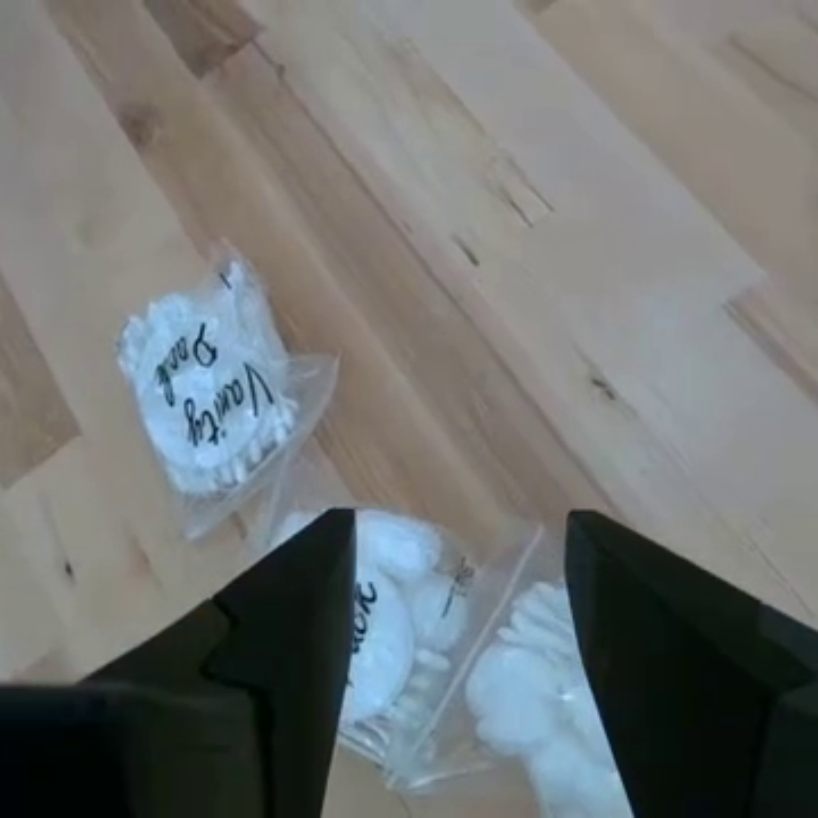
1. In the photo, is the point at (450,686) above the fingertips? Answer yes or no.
no
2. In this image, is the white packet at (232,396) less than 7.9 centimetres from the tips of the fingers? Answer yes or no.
no
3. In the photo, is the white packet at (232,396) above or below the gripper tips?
above
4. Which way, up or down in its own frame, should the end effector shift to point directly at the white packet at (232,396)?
down
